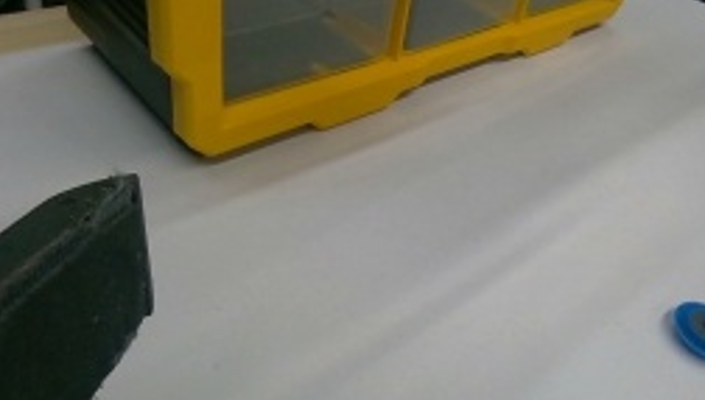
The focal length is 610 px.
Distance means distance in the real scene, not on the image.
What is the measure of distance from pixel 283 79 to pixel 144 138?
77 mm

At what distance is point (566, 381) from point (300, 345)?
10.2cm

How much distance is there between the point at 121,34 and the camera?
302 mm

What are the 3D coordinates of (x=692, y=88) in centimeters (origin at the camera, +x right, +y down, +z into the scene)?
(25.6, -8.4, 43.4)

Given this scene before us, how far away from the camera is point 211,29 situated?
0.25 metres

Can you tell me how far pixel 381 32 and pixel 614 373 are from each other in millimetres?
213

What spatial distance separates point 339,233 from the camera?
0.919 ft

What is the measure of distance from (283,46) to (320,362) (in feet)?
0.52

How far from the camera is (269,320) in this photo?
241 mm

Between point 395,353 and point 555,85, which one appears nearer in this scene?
point 395,353

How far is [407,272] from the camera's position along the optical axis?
10.46 inches

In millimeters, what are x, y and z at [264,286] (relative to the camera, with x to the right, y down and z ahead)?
(-35, 35, 253)

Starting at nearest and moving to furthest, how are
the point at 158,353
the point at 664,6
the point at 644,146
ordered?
the point at 158,353 < the point at 644,146 < the point at 664,6

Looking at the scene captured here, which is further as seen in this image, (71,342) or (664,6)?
(664,6)

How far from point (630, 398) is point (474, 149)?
15.8 centimetres

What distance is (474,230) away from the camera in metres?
0.29

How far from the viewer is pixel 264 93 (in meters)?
0.31

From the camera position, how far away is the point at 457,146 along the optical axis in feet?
1.12

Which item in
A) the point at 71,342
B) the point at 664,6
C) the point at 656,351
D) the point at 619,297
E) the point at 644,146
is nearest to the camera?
the point at 71,342

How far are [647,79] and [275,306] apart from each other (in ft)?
1.12

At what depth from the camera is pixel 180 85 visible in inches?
10.46

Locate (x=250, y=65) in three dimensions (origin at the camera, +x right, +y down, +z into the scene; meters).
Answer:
(-0.049, -0.066, 0.297)
